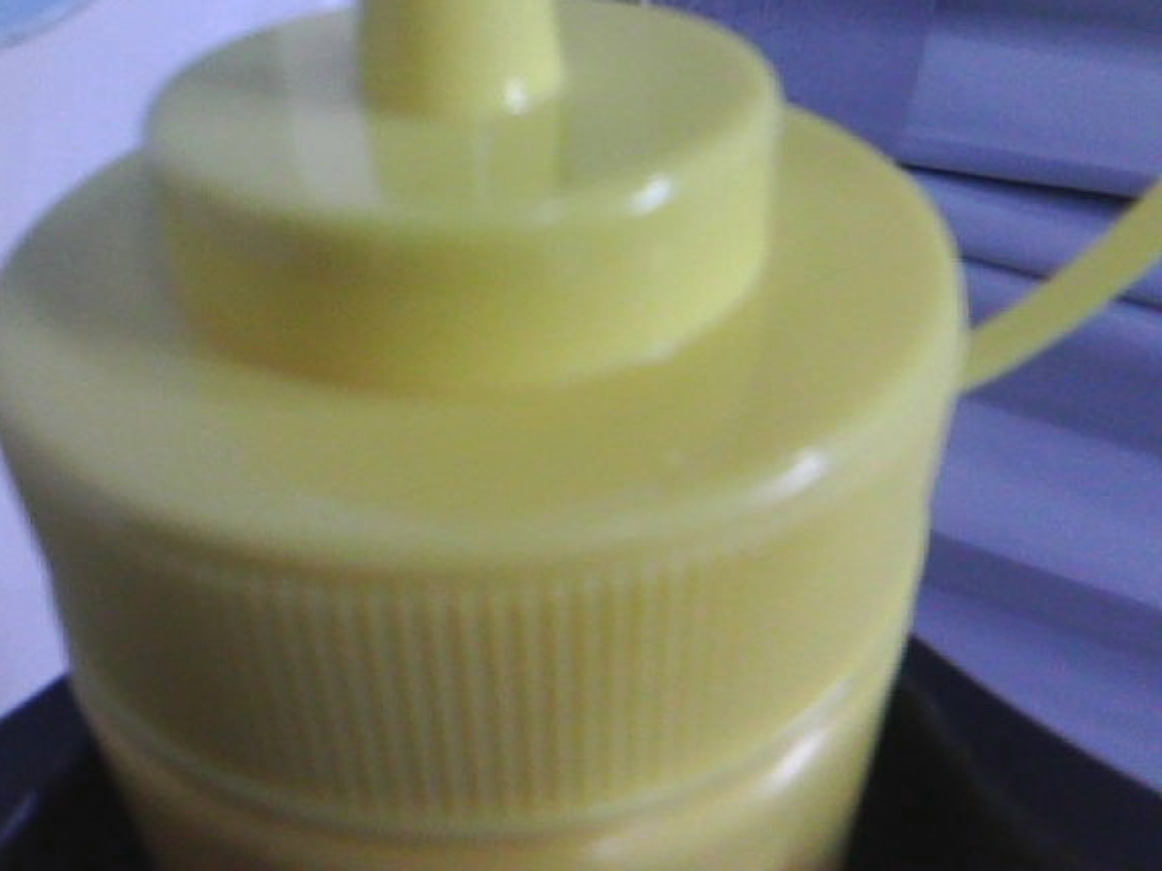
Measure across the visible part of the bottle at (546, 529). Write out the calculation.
True size ≈ 7.2 cm
Opposite edges: (100, 176), (861, 778)
Apparent size = √((861 − 100)² + (778 − 176)²) = 970 px
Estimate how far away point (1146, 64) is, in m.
0.776
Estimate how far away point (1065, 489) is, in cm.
84.7
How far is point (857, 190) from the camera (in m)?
0.070
